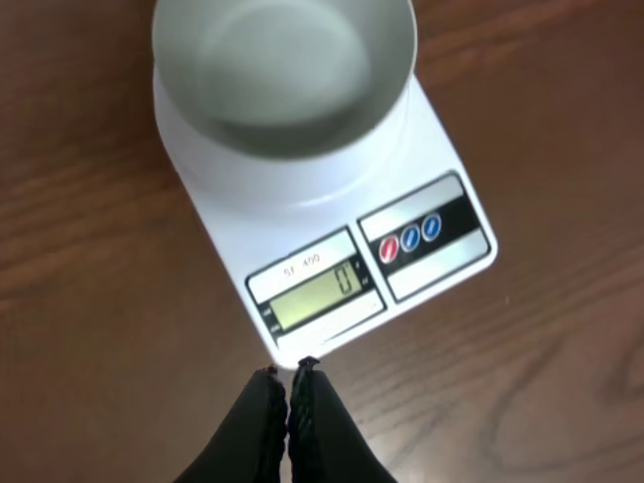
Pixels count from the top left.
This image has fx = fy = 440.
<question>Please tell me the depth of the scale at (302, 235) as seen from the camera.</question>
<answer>approximately 251 mm</answer>
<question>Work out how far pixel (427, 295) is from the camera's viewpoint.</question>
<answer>approximately 266 mm</answer>
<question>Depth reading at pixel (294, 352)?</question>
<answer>approximately 253 mm</answer>
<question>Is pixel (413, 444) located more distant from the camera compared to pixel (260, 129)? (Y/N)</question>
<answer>Y</answer>
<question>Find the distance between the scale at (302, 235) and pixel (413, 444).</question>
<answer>approximately 148 mm</answer>
